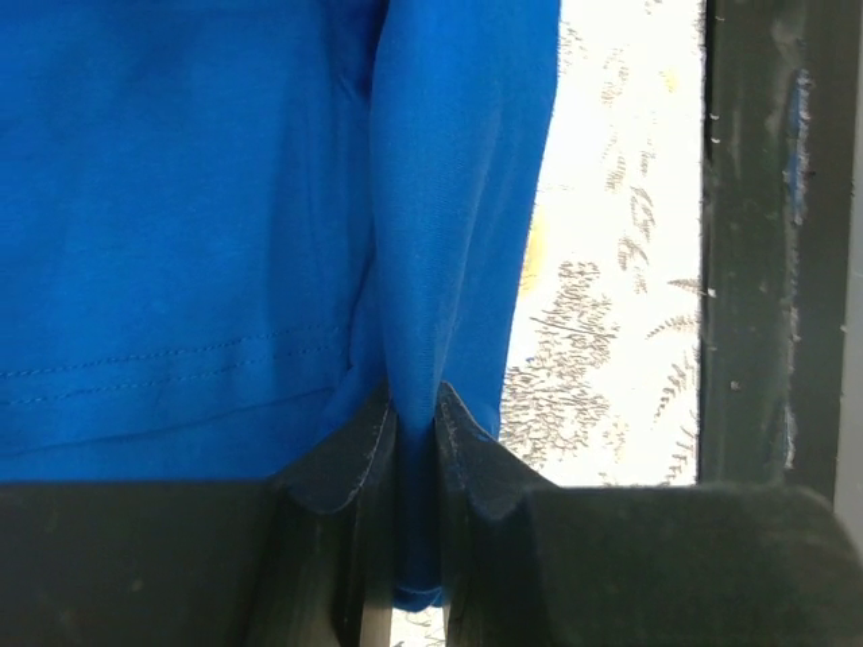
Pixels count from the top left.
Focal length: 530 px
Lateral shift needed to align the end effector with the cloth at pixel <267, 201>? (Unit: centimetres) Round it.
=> left: 4 centimetres
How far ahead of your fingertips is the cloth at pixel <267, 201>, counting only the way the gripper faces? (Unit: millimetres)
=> 43 millimetres
